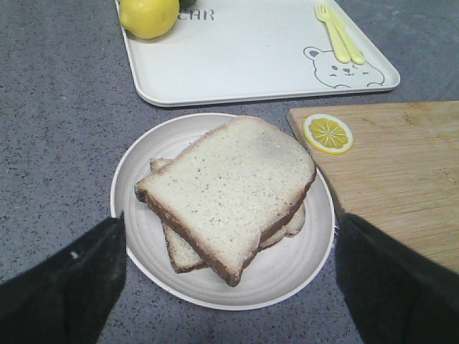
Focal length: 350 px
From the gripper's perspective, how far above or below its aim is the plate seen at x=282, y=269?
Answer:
Down 4.9 in
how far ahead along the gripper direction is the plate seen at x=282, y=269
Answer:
Approx. 6.0 in
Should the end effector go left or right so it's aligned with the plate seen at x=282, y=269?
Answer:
Right
